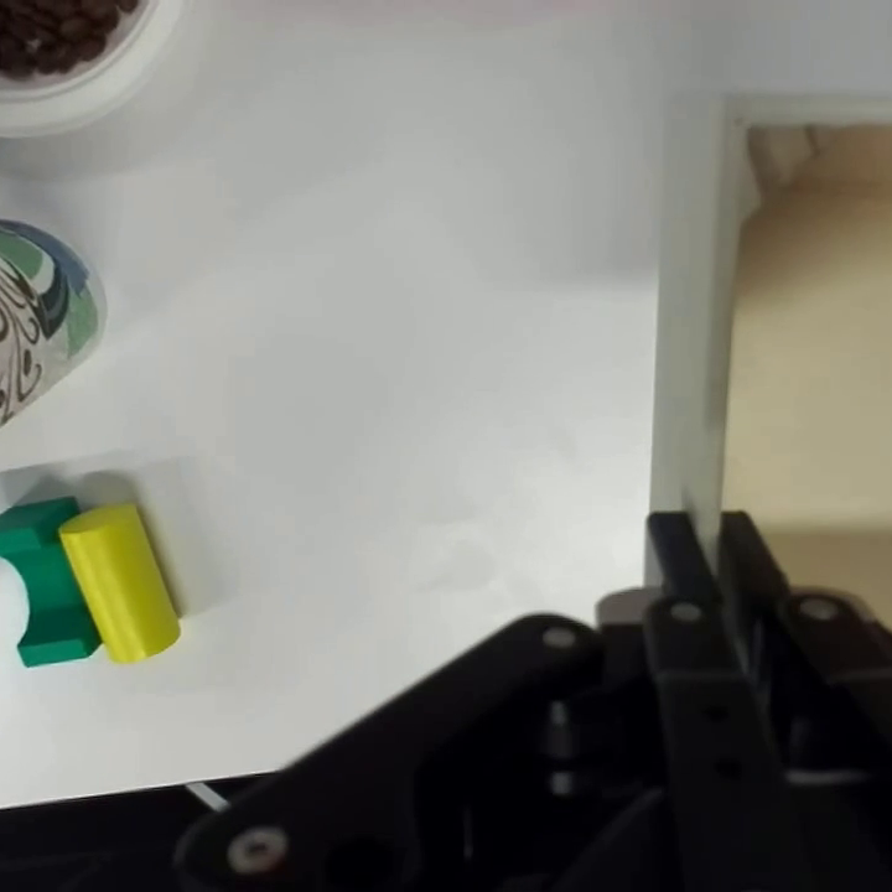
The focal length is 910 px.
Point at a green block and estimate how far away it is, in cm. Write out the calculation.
Location: (17, 537)
Opposite edges: (21, 506), (47, 662)
Apparent size = sqrt((47 - 21)**2 + (662 - 506)**2) = 158 px
Physical size ~ 6.5 cm
Depth = focal length * physical size / apparent size = 910 * 6.5 / 158 = 37.4 cm
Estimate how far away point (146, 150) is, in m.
0.326
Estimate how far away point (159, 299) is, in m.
0.346
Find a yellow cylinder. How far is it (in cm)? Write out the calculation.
Location: (122, 586)
Opposite edges: (93, 509), (148, 656)
Apparent size = sqrt((148 - 93)**2 + (656 - 509)**2) = 157 px
Physical size ~ 6.4 cm
Depth = focal length * physical size / apparent size = 910 * 6.4 / 157 = 37.1 cm
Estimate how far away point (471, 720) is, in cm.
10.2
